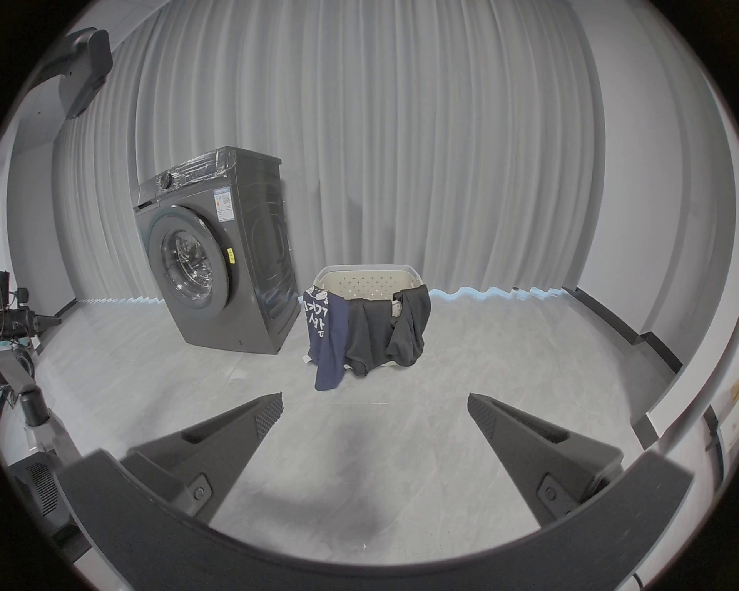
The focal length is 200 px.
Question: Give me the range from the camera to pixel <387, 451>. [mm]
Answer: 505mm

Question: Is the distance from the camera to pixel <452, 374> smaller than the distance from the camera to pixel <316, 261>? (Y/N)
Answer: Y

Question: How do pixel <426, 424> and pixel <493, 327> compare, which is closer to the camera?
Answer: Pixel <426, 424>

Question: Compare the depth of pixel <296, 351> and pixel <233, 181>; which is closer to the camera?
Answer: Pixel <233, 181>

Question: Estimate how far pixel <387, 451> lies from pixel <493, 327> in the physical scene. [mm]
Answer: 865mm

